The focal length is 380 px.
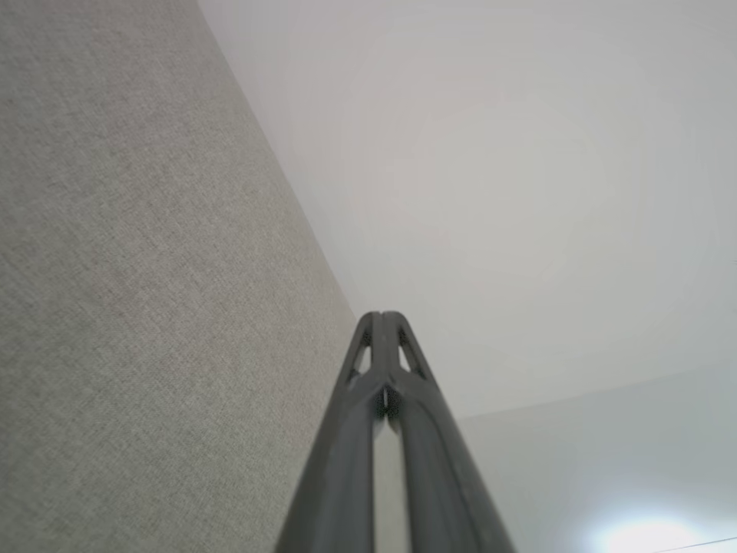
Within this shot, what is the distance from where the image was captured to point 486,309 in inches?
28.22

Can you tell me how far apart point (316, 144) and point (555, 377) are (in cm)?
65.7

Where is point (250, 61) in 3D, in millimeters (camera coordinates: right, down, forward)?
(-169, -309, 539)

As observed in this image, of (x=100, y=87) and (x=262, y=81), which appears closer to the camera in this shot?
(x=100, y=87)

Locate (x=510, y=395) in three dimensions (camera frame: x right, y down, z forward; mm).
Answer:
(314, 261, 831)

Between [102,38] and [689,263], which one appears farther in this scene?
[689,263]

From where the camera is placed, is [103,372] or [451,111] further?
[451,111]

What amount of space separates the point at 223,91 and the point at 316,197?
0.983 ft

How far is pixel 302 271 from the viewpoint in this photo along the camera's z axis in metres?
0.38

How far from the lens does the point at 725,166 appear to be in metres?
0.49

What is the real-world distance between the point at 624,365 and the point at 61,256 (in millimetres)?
875

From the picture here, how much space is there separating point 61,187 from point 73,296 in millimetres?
52

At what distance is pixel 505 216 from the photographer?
1.999ft

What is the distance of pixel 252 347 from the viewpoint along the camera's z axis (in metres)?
0.27

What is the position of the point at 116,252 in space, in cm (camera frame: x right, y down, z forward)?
(-12.7, -1.2, 19.4)

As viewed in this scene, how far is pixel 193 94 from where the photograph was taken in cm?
30.1

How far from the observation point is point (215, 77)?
0.35 meters

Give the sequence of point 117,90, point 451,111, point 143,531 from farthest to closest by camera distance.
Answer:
point 451,111
point 117,90
point 143,531

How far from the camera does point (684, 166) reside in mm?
502

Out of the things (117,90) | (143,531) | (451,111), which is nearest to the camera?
(143,531)

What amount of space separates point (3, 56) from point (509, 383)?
2.835ft

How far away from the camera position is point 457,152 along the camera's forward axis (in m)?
0.57

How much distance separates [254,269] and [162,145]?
4.17 inches
